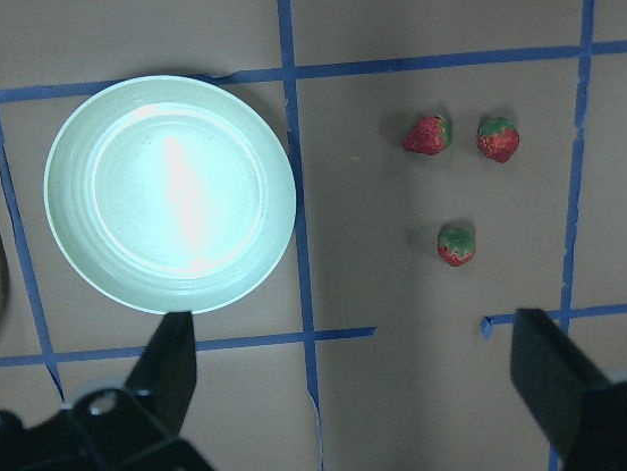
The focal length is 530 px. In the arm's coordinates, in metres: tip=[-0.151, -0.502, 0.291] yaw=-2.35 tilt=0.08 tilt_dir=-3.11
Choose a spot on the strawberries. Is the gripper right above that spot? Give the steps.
Strawberries: pixel (457, 245)
Where the gripper would land: (316, 154)
Offset right in the image ≈ 0.114 m
Offset up in the image ≈ -0.076 m
Image right, in the arm's axes = (cos(yaw), sin(yaw)) = (cos(-2.35), sin(-2.35)) = (-0.703, -0.711)
Image up, in the arm's axes = (-sin(yaw), cos(yaw)) = (0.711, -0.703)
Move = offset right × image right + offset up × image up = 0.114 × (-0.703, -0.711) + (-0.076) × (0.711, -0.703) = (-0.134, -0.028) m
New position = tip + move = (-0.151, -0.502) + (-0.134, -0.028) = (-0.285, -0.530) m
Distance to move = √((-0.134)² + (-0.028)²) = 0.137 m
Lined up (within 0.02 m)? 0.137 ≥ 0.02, so no
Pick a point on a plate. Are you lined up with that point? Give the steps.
Plate: pixel (169, 193)
Where the gripper would land: (316, 154)
Offset right in the image ≈ -0.122 m
Offset up in the image ≈ -0.028 m
Image right, in the arm's axes = (cos(yaw), sin(yaw)) = (cos(-2.35), sin(-2.35)) = (-0.703, -0.711)
Image up, in the arm's axes = (-sin(yaw), cos(yaw)) = (0.711, -0.703)
Move = offset right × image right + offset up × image up = -0.122 × (-0.703, -0.711) + (-0.028) × (0.711, -0.703) = (0.066, 0.106) m
New position = tip + move = (-0.151, -0.502) + (0.066, 0.106) = (-0.085, -0.396) m
Distance to move = √(0.066² + 0.106²) = 0.125 m
Lined up (within 0.02 m)? 0.125 ≥ 0.02, so no
